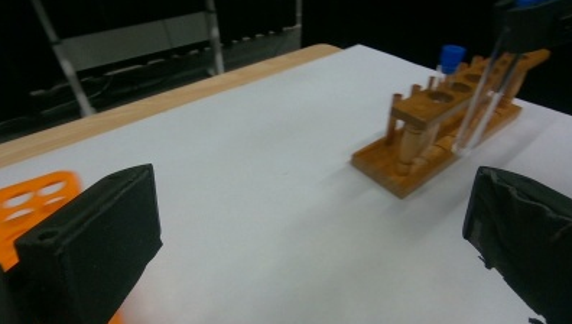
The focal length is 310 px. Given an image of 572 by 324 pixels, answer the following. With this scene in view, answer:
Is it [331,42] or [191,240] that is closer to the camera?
[191,240]

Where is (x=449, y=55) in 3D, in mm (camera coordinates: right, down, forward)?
(134, -87, 258)

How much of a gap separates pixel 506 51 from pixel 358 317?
0.612 ft

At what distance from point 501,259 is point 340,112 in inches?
14.30

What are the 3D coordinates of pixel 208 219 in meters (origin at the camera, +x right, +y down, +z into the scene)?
(-0.070, 0.052, 0.282)

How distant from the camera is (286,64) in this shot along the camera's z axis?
23.77 inches

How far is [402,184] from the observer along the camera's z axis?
0.295m

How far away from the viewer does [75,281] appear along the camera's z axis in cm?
5.7

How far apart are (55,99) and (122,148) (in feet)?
6.143

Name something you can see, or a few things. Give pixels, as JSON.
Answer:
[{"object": "rack", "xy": [439, 129]}]

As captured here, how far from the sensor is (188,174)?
13.00 inches

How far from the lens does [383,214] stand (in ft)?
0.935

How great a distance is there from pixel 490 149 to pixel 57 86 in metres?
2.181

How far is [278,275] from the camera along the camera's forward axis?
0.239m

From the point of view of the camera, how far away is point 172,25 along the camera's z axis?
5.421 feet

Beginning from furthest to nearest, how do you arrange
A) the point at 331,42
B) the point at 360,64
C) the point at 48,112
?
the point at 48,112 > the point at 331,42 > the point at 360,64

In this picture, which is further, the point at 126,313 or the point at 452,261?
the point at 452,261

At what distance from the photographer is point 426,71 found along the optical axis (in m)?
0.523
